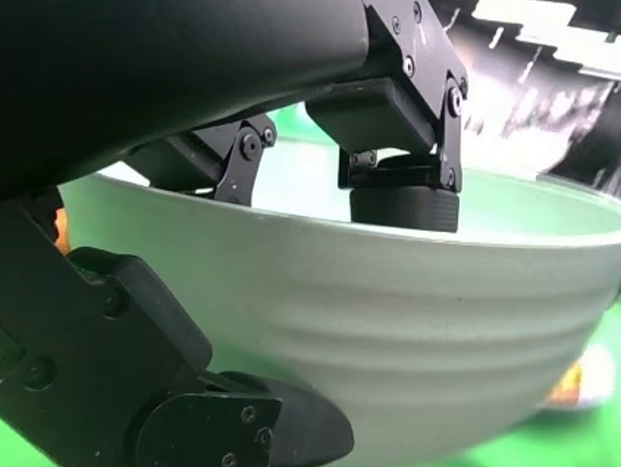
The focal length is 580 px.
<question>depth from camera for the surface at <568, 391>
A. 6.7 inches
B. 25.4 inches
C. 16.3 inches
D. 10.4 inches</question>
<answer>C</answer>
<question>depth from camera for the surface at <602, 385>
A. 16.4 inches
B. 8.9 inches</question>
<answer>A</answer>
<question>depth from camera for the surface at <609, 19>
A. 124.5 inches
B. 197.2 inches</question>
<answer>B</answer>
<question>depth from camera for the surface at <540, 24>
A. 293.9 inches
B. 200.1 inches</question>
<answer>B</answer>
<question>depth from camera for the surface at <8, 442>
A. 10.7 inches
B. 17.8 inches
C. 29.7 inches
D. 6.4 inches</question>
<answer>A</answer>
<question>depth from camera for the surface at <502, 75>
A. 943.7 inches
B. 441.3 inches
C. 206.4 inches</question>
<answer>C</answer>
